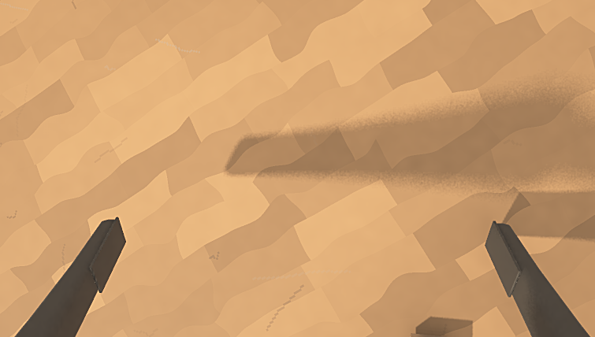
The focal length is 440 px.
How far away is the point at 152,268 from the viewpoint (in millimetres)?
148

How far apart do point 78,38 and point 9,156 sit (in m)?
0.050

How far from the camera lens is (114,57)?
0.155 m

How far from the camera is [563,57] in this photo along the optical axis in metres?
0.124

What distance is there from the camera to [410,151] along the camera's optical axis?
13.2 centimetres

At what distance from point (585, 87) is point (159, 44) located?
13.4 centimetres

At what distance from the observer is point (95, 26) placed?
157 mm

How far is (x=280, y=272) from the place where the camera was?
13.9 cm

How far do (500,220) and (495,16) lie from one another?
0.060m

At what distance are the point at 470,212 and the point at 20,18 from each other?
0.173 m

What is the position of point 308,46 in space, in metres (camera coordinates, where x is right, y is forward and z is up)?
(0.004, 0.140, 0.039)

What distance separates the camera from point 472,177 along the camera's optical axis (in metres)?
0.128

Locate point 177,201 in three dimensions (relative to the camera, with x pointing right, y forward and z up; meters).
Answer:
(-0.040, 0.147, -0.011)

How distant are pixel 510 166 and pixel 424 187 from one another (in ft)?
0.082

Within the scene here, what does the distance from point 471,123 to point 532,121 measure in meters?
0.017

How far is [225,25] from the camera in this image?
0.481 feet

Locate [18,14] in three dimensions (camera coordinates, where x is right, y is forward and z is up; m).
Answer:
(-0.104, 0.165, 0.058)

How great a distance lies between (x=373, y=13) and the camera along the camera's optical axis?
0.136m

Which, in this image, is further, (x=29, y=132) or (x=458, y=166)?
(x=29, y=132)

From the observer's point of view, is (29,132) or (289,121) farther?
(29,132)
